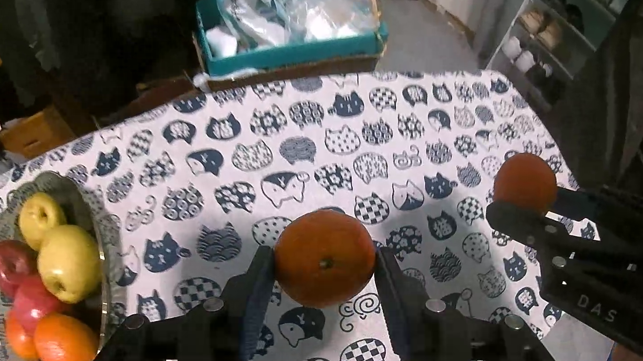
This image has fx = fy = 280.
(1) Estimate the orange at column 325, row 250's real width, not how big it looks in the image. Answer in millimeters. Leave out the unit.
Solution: 43
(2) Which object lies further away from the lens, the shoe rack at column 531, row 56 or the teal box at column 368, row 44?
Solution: shoe rack
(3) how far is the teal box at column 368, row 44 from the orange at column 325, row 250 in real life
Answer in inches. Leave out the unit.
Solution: 19.0
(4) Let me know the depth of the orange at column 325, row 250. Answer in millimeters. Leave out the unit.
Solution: 102
